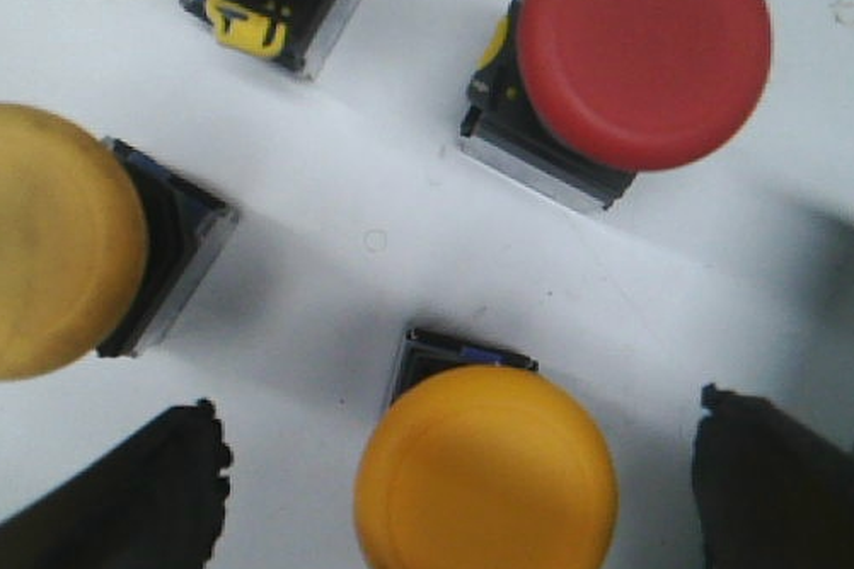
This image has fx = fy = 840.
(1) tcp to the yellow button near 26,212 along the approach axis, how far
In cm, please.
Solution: 1.4 cm
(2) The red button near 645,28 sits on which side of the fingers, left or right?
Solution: right
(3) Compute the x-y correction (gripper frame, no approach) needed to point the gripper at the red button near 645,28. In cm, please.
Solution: 2.9 cm to the right and 6.1 cm up
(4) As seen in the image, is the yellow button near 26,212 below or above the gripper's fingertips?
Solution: above
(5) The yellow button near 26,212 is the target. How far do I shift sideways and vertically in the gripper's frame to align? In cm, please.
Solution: 5.8 cm to the left and 3.8 cm up
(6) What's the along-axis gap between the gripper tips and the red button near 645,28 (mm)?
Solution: 32 mm
